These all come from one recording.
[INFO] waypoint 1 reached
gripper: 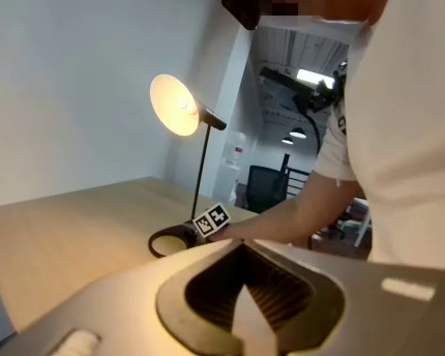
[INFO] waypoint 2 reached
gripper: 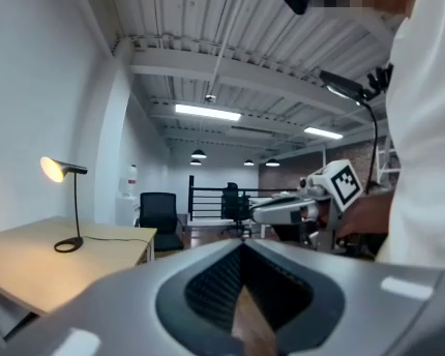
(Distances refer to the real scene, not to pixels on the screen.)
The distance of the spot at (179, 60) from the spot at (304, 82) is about 76.0 in.
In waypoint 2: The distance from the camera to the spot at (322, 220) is 9.3 in.
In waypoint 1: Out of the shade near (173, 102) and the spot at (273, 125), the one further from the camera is the spot at (273, 125).
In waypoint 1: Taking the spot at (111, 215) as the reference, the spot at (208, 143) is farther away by 30.0 in.
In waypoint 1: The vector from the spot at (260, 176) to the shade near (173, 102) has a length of 52.2 in.
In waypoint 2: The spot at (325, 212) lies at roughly 9.0 in from the camera.
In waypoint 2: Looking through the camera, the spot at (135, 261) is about 25.6 in away.
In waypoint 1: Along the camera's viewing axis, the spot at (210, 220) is 18.7 in out.
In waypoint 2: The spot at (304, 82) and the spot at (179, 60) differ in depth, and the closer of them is the spot at (179, 60).
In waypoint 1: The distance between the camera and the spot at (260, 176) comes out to 60.8 in.
